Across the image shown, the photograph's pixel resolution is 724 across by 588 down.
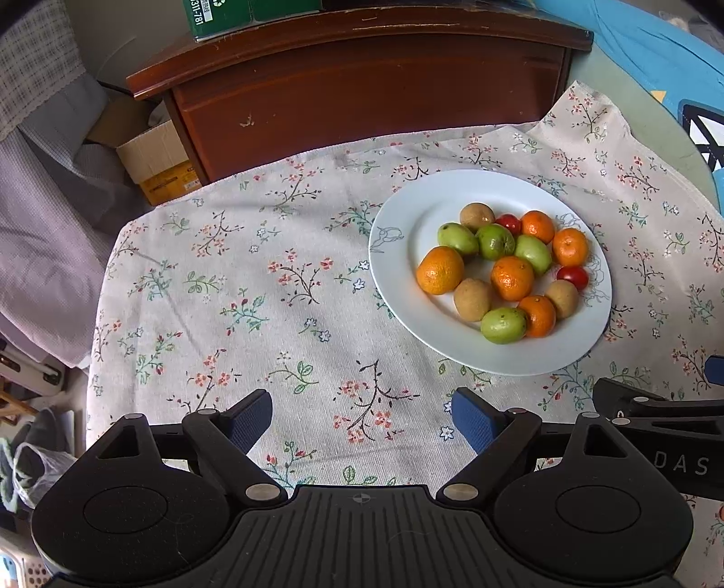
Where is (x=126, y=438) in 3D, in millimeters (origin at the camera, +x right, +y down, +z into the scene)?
(-69, 37, 76)

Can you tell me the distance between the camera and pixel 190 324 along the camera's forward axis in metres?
0.249

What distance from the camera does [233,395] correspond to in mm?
215

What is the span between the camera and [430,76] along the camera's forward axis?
0.913ft

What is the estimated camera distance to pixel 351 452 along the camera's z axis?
191 mm

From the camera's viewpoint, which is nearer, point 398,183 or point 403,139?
point 398,183

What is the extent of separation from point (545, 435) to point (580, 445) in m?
0.016

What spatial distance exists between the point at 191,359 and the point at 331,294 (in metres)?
0.119

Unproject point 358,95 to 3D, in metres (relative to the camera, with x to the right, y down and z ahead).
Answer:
(-0.004, -0.215, 0.286)

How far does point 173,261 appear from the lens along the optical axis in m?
0.286

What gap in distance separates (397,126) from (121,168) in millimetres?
398

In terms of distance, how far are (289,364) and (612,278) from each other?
0.279 metres

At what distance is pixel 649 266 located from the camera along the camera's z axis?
0.244 meters

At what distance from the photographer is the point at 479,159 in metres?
0.326

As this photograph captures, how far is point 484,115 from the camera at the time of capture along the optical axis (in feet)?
1.083

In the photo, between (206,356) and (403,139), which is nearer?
(206,356)

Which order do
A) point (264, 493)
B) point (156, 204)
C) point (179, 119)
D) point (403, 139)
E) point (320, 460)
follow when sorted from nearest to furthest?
point (264, 493), point (320, 460), point (179, 119), point (403, 139), point (156, 204)

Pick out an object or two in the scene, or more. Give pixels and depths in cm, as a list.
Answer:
- flowered cloth (235,289): 26.1 cm
